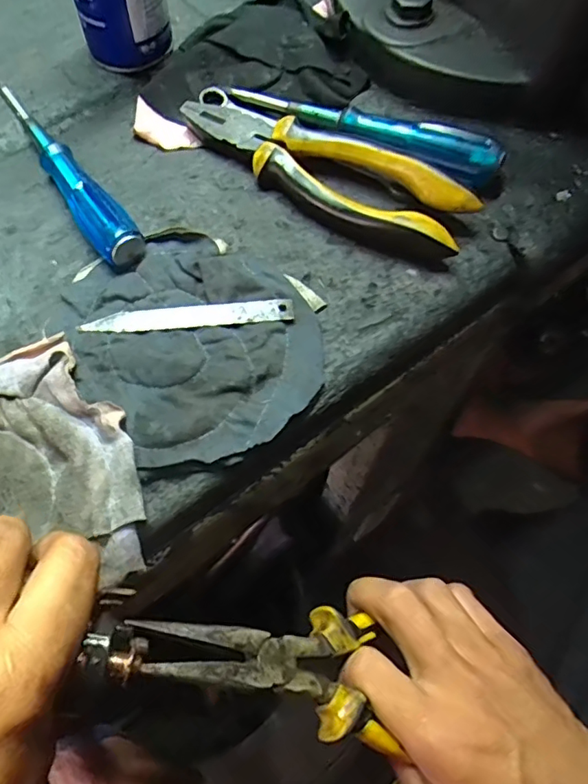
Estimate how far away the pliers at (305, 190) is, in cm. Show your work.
Opposite edges: (180, 106), (481, 210)
Actual size across the line of sight ≈ 20.0 cm
Apparent size = √((481 - 180)² + (210 - 106)²) = 318 px
Focal length ≈ 540 px
Depth = focal length · actual size / apparent size = 540 · 20.0 / 318 = 34.0 cm
